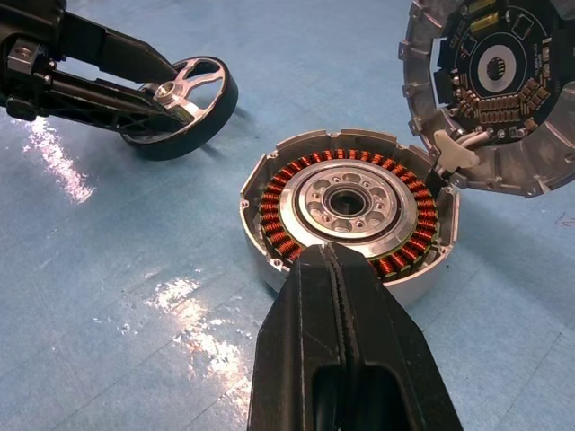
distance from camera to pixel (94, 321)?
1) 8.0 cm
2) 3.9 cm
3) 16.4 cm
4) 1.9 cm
3

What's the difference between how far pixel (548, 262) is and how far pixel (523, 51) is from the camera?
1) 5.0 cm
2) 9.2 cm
1

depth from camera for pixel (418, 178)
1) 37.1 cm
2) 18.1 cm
2

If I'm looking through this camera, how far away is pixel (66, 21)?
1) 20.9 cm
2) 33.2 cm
1

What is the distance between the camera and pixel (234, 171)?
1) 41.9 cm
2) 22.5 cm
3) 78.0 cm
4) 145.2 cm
2

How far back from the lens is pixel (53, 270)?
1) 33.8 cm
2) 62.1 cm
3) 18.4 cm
3

